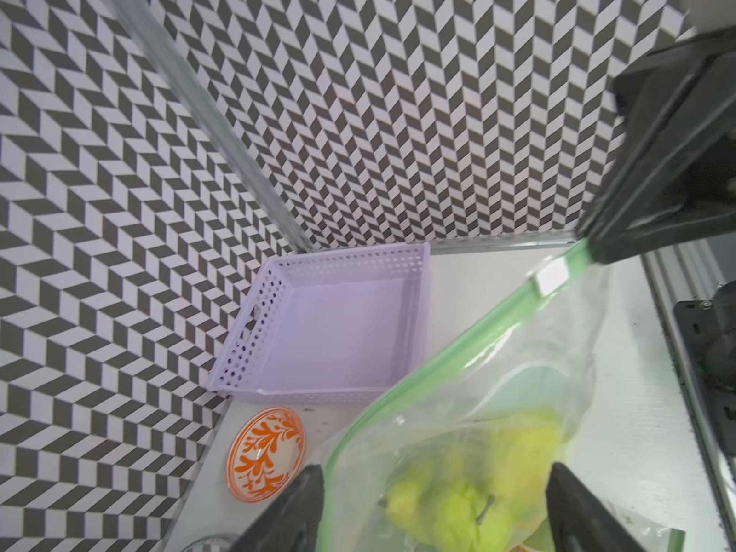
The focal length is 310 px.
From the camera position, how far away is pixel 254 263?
66.3 cm

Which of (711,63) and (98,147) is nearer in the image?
(711,63)

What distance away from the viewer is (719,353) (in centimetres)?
28.7

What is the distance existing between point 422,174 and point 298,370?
39.1cm

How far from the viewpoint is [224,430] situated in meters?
0.530

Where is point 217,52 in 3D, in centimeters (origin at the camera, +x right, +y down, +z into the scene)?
(-21.4, -30.8, 52.2)

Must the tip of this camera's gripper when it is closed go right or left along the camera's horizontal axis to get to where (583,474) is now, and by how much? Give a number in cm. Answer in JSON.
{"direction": "right", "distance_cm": 23.9}

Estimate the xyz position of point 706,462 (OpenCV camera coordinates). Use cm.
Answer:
(38.0, 19.5, 27.7)

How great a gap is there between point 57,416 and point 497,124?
2.195 feet

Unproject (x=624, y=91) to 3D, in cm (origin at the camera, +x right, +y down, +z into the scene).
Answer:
(13.4, -9.1, 14.7)

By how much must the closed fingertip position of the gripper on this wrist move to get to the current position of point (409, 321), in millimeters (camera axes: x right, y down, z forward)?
(60, 17, 422)

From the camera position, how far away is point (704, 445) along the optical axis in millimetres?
285

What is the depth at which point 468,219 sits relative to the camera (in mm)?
603

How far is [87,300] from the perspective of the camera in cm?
44.1

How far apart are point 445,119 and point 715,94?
42.4 cm

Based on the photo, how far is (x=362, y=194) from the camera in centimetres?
63.8

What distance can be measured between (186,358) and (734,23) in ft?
2.113

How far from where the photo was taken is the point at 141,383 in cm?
48.2

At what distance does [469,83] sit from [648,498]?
0.537 metres

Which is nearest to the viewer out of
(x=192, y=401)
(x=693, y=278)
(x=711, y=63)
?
(x=711, y=63)

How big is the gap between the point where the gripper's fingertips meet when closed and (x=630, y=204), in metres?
0.123

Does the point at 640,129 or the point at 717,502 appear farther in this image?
the point at 717,502

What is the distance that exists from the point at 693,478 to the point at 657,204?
369mm

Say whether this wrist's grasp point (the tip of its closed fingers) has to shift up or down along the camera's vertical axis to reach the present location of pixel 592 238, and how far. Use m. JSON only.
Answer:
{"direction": "up", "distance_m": 0.071}

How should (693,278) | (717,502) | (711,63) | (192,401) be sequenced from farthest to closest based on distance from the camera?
(192,401), (693,278), (717,502), (711,63)

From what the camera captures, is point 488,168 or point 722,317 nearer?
point 722,317

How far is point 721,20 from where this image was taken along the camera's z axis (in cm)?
11.3
